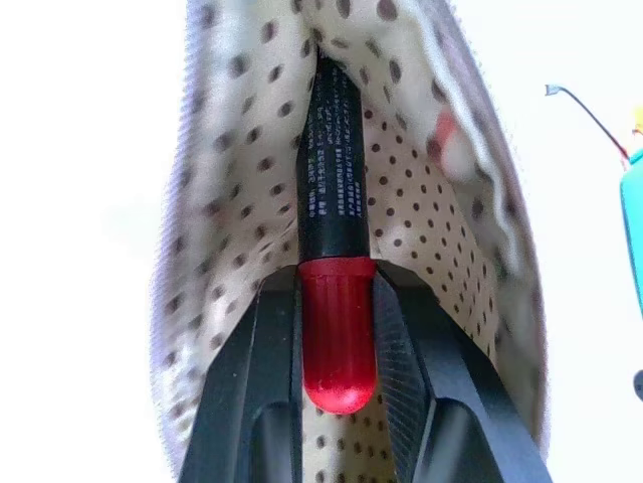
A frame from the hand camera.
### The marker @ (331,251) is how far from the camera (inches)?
Around 3.7 in.

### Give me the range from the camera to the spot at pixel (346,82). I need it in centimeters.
10.2 cm.

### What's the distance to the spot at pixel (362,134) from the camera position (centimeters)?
10.0 cm from the camera.

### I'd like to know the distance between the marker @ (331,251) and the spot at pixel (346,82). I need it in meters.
About 0.044 m, straight-line.

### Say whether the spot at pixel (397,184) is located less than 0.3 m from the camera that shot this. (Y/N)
Y.

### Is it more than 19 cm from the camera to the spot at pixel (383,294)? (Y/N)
N.

